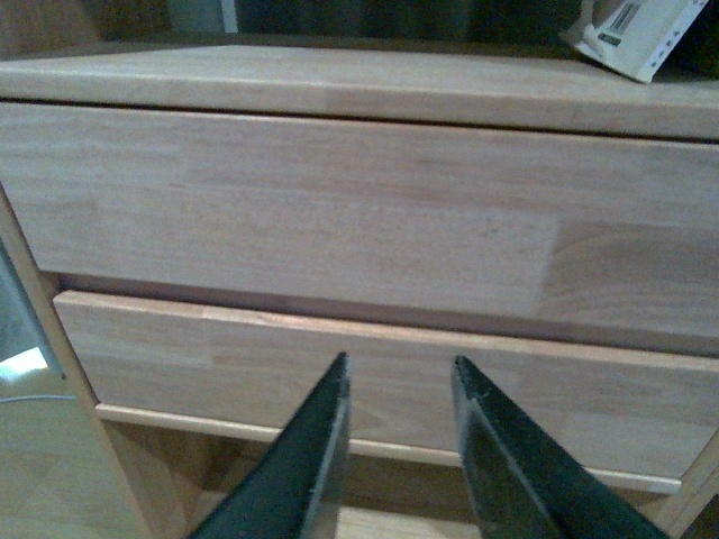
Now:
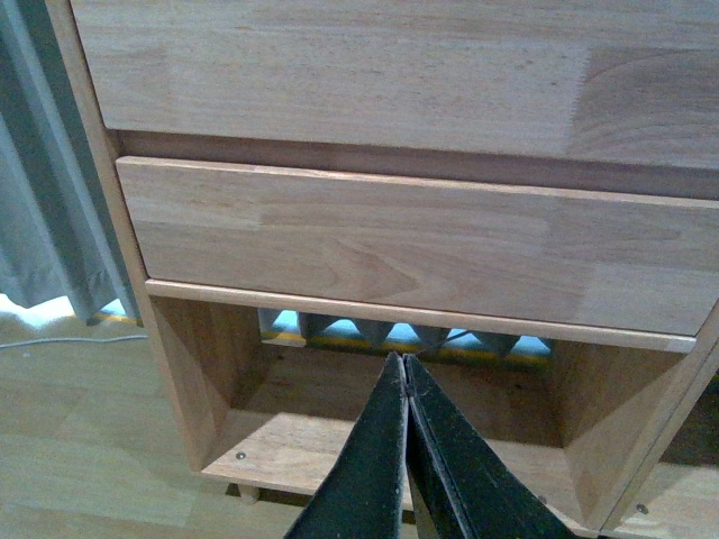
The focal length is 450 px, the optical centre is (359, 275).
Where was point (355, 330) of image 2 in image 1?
hidden
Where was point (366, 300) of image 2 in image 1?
hidden
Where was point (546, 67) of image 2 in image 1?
[513, 236]
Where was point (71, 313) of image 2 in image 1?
[43, 366]
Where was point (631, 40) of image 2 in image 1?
[605, 216]
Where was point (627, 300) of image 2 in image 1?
[607, 445]
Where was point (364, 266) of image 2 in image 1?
hidden
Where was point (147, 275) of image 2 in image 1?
[97, 400]
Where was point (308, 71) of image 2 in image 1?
[252, 229]
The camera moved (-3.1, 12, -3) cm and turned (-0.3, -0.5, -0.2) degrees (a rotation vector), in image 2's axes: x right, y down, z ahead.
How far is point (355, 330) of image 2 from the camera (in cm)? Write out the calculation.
Same point in image 1: hidden, so can't triangulate
Estimated depth: about 94.9 cm
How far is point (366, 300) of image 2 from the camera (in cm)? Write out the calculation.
Same point in image 1: hidden, so can't triangulate
Estimated depth: about 44.4 cm
